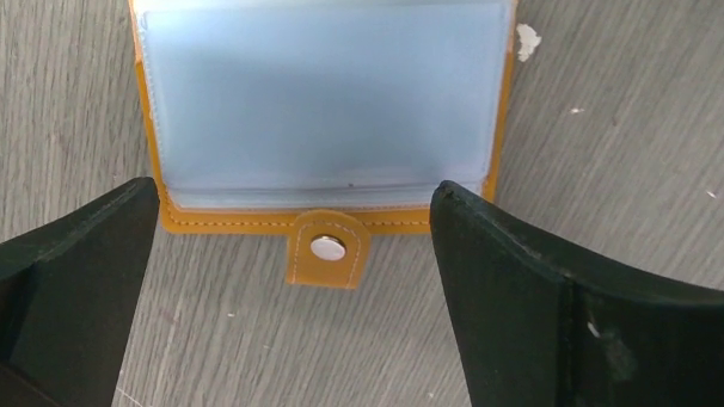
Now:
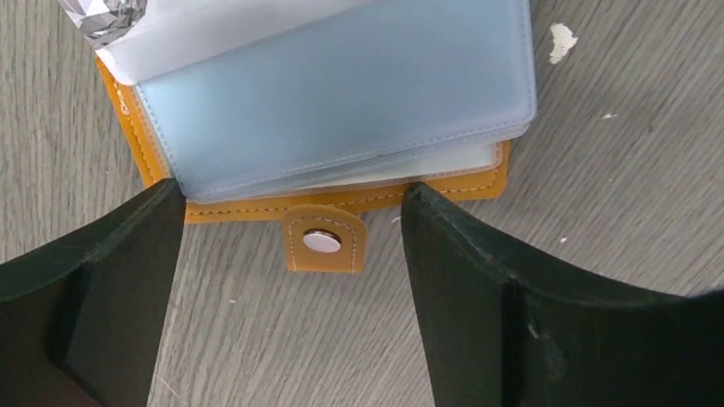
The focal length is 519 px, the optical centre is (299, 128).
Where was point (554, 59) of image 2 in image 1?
[523, 57]
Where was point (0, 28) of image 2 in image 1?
[26, 35]
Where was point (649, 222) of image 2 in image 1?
[625, 217]
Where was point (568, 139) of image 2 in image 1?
[541, 133]
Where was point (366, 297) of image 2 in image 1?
[362, 307]
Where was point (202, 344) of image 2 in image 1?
[199, 366]
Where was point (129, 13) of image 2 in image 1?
moved
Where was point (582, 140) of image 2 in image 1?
[554, 134]
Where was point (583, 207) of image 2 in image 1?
[562, 202]
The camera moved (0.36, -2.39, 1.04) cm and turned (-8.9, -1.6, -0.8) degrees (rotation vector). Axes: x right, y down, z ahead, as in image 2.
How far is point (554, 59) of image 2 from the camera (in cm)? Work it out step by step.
In image 1: (523, 57)
Lens distortion: small
Corrected for the turn = (523, 57) rotated by (8.9, 1.6, 0.8) degrees = (550, -26)
Parallax in y = -26 - 59 = -85 px
Pixels from centre = -26 - 128 = -154 px
Depth = (focal length · move down - pixels from centre · move ahead) / parallax = (519 · (-2.39) - (-154) · 1.04) / (-85) = (-1240.41 - (-160.16)) / (-85) = -1080.25 / (-85) = 12.7 cm
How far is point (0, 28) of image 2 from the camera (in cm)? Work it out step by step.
In image 1: (26, 35)
Lens distortion: small
Corrected for the turn = (26, 35) rotated by (8.9, 1.6, 0.8) degrees = (35, -53)
Parallax in y = -53 - 28 = -81 px
Pixels from centre = -53 - 128 = -181 px
Depth = (focal length · move down - pixels from centre · move ahead) / parallax = (519 · (-2.39) - (-181) · 1.04) / (-81) = (-1240.41 - (-188.24)) / (-81) = -1052.17 / (-81) = 13.0 cm
